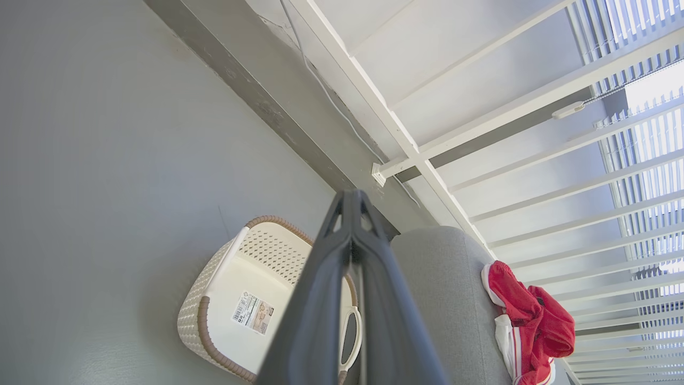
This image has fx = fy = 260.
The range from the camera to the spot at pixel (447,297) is 57.4 centimetres.
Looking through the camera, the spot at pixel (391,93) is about 101.4 centimetres away.
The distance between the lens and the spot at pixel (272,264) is 55.9 centimetres.
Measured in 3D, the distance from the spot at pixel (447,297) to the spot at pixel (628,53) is 72.4 centimetres.
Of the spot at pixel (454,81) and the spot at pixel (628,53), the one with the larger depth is the spot at pixel (454,81).
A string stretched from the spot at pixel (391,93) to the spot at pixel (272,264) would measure 77.3 centimetres.
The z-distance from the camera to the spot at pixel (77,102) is 40.9 centimetres.
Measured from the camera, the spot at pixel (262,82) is 67.8 centimetres away.
